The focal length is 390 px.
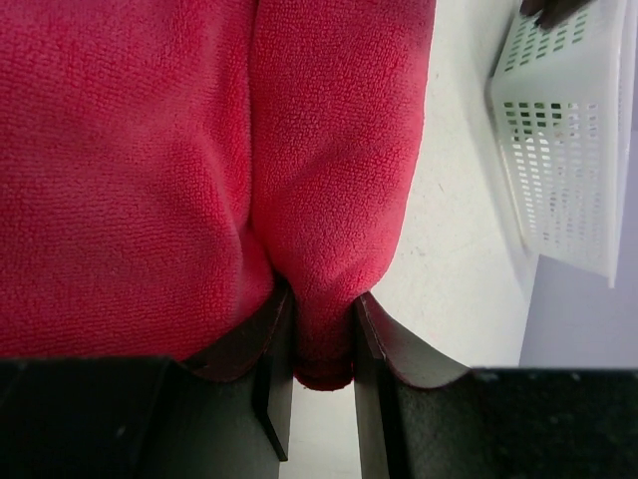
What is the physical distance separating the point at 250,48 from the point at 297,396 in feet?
0.498

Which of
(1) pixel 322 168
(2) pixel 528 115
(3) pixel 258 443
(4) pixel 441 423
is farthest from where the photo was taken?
(2) pixel 528 115

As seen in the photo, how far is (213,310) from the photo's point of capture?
0.117 meters

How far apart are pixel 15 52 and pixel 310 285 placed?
92 mm

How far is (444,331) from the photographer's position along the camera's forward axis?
33.3 cm

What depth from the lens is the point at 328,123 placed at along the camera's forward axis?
121 millimetres

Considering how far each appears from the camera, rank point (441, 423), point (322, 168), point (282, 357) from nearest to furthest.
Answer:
point (441, 423) < point (282, 357) < point (322, 168)

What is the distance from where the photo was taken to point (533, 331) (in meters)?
0.634

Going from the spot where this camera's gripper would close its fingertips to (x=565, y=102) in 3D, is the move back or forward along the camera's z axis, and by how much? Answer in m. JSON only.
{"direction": "forward", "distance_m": 0.174}

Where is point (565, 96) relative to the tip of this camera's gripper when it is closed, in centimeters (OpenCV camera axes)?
(19.9, -14.1, 17.1)

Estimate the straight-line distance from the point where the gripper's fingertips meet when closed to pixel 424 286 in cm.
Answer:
16.4

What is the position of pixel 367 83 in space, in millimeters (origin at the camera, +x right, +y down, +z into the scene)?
(12, -49, 118)

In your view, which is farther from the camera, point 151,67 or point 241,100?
point 241,100

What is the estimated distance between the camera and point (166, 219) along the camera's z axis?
0.358 feet

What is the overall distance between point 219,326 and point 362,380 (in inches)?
1.78

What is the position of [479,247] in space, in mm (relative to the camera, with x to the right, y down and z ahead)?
(153, 2, 391)

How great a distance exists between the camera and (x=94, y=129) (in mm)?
94

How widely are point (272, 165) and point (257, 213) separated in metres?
0.017

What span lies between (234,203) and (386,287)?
0.146m

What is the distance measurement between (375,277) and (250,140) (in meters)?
0.062

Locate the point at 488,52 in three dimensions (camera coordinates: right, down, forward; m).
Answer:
(0.156, -0.186, 0.373)

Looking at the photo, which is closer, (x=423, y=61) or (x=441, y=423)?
(x=441, y=423)

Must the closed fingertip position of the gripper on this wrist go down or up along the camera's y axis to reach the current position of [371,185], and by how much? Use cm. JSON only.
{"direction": "up", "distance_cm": 3.7}

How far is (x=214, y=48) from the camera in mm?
117

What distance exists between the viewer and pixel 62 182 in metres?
0.091

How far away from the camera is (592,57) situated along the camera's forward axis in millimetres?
294
